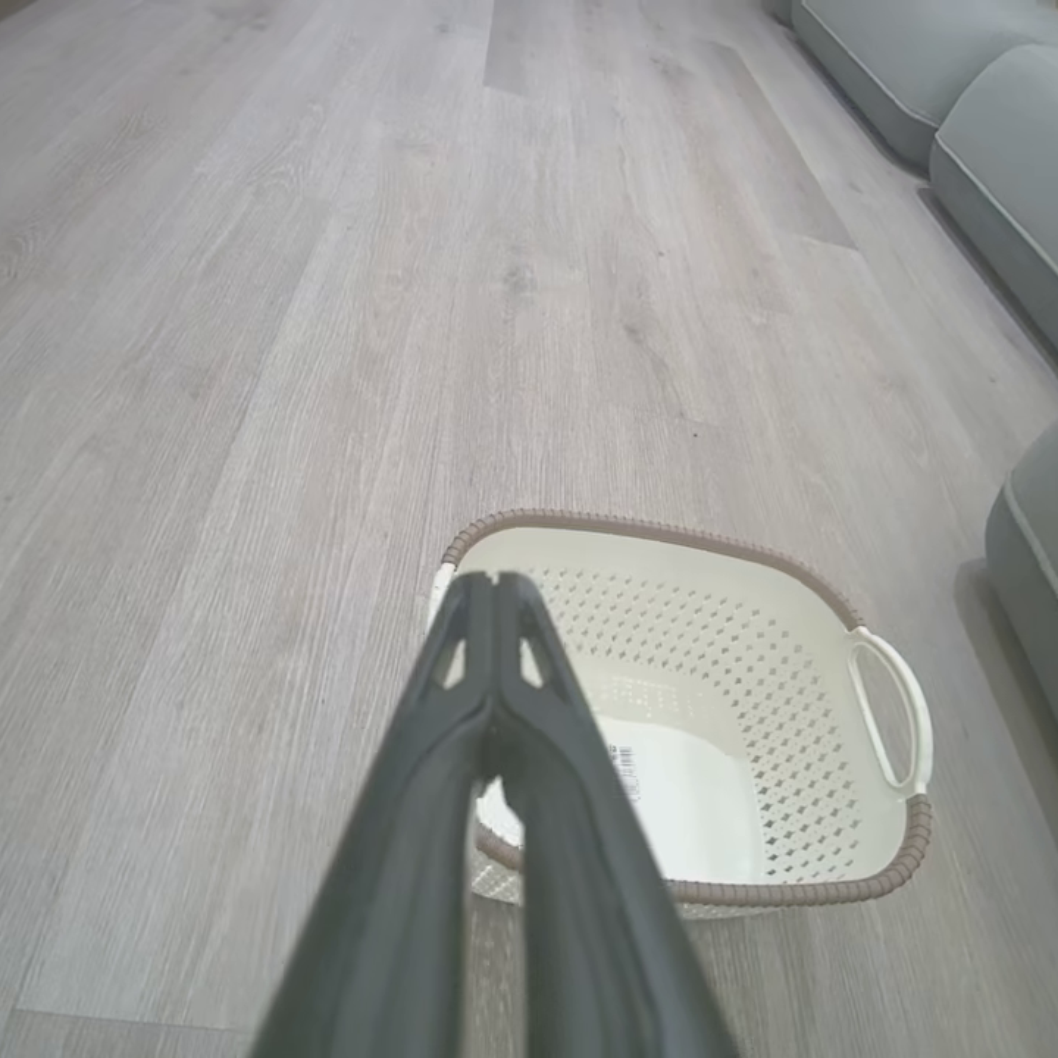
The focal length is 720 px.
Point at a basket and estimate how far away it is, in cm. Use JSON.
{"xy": [717, 644], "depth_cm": 56.9}
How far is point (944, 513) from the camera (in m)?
0.860
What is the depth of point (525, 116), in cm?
138.4
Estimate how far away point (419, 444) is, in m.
0.732
